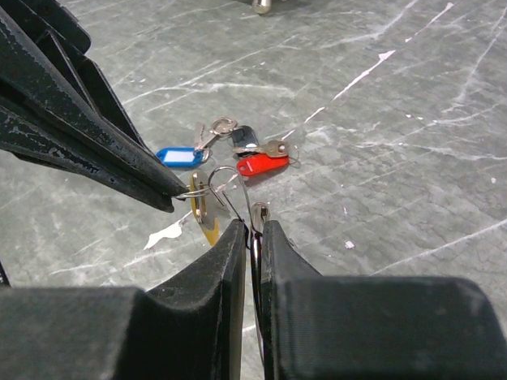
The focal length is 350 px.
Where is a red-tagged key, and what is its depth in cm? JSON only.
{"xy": [256, 164], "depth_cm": 31.5}
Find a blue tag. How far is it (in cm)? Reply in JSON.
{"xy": [178, 157], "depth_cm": 33.5}
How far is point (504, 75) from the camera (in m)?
0.345
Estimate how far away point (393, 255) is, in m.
0.261
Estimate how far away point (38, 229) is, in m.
0.318
